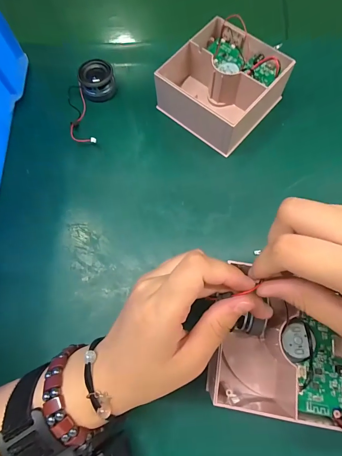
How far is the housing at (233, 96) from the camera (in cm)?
29.6
